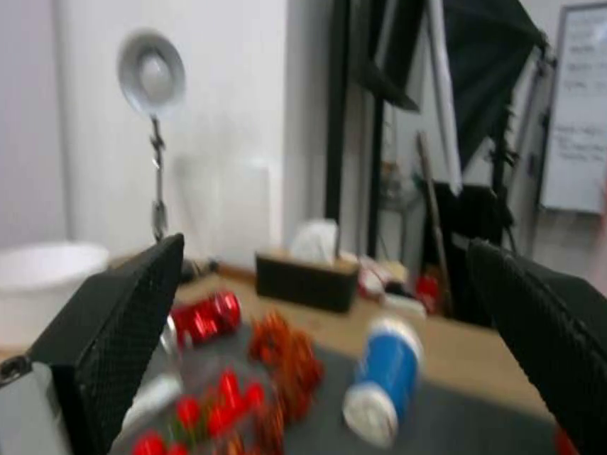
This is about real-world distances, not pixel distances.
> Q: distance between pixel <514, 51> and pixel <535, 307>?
128.1 cm or so.
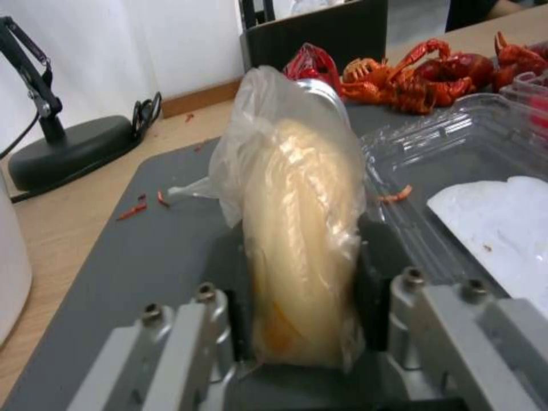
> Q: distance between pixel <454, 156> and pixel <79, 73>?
54.8 cm or so.
